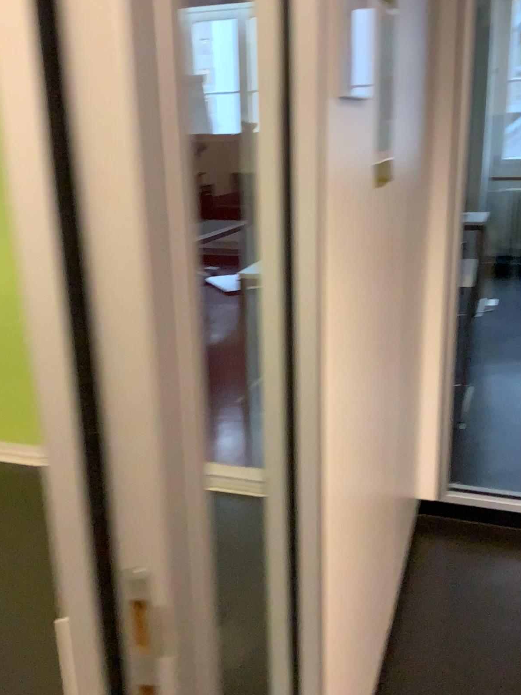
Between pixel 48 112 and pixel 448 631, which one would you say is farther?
pixel 448 631

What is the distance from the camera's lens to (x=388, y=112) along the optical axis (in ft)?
5.34

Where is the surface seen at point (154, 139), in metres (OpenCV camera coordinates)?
(-0.07, -0.14, 0.47)

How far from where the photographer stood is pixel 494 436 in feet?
11.4

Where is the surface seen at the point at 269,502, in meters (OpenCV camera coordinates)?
(0.01, 0.22, 1.02)

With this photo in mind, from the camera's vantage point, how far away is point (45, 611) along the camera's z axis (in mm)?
2261

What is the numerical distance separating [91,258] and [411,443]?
7.48 feet

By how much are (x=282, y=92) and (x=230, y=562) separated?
158 cm

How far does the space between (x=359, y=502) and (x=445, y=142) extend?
1.37m

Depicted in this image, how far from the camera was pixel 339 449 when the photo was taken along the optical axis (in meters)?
1.24

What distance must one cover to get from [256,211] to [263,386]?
0.25 metres

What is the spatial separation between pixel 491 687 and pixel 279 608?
3.52 feet

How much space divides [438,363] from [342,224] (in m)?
1.62

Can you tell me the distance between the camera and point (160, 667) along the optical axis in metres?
0.64

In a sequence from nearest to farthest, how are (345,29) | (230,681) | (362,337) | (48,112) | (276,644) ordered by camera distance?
1. (48,112)
2. (345,29)
3. (276,644)
4. (362,337)
5. (230,681)

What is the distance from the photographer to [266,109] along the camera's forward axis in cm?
79

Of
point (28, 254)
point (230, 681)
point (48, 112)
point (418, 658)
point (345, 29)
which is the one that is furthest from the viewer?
point (418, 658)

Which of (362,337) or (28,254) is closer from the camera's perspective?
(28,254)

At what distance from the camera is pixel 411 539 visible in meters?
2.64

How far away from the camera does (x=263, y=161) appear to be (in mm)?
848

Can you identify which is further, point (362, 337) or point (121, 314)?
point (362, 337)

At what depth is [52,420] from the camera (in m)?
0.53

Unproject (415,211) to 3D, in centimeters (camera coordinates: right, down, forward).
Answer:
(53, -47, 239)
